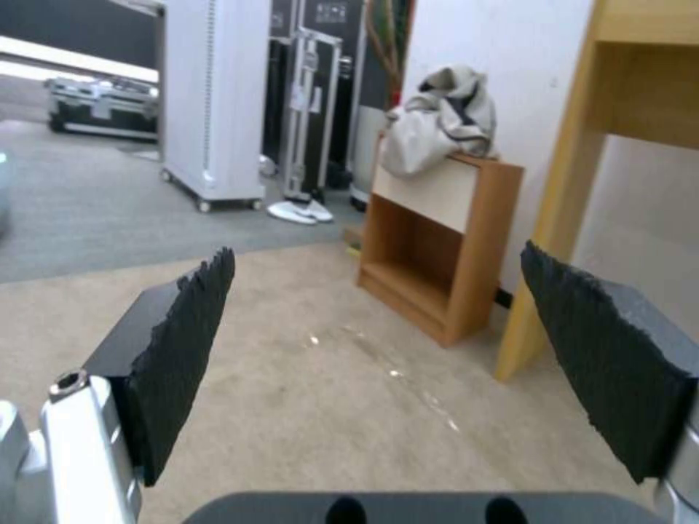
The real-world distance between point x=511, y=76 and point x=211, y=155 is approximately 133 centimetres.
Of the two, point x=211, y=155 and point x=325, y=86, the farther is point x=325, y=86.
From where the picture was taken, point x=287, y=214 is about 192 centimetres away.
